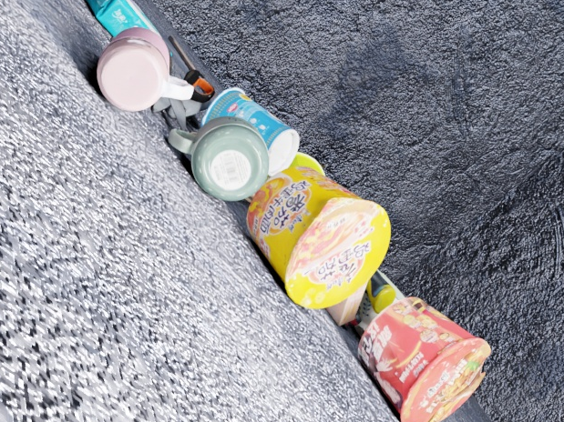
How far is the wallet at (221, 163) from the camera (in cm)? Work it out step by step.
Edges: (226, 125), (226, 201)
Actual size: about 10.0 cm
Size in pixels = 201 - 125 = 76 px
Focal length: about 840 px
Depth = focal length * actual size / size in pixels = 840 * 10.0 / 76 = 110.5 cm
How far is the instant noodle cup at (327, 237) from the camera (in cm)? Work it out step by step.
Edges: (251, 200), (378, 270)
Actual size: about 16.0 cm
Size in pixels = sqrt((378 - 251)^2 + (270 - 200)^2) = 145 px
Depth = focal length * actual size / size in pixels = 840 * 16.0 / 145 = 92.7 cm
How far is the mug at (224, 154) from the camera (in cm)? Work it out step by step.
Edges: (168, 142), (264, 142)
Actual size: about 10.5 cm
Size in pixels = 264 - 168 = 96 px
Depth = focal length * actual size / size in pixels = 840 * 10.5 / 96 = 91.9 cm
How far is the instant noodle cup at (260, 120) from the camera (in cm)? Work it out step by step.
Edges: (211, 99), (293, 160)
Actual size: about 14.0 cm
Size in pixels = sqrt((293 - 211)^2 + (160 - 99)^2) = 102 px
Depth = focal length * actual size / size in pixels = 840 * 14.0 / 102 = 115.3 cm
